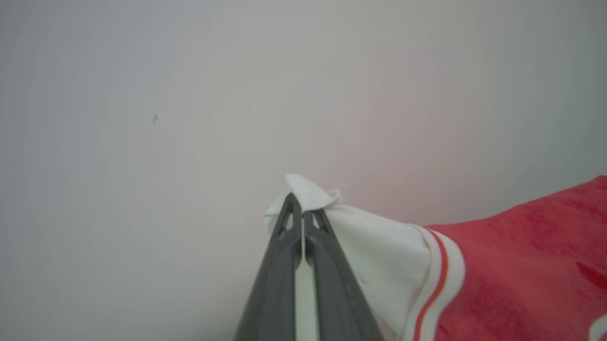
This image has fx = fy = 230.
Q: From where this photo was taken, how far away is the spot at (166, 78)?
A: 30.4 cm
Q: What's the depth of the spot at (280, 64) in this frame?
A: 32.9 cm
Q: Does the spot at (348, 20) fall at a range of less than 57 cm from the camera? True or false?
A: true
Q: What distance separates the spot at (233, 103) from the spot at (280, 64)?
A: 8.7 cm
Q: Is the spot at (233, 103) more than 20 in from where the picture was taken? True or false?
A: false
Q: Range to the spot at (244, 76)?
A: 32.2 cm
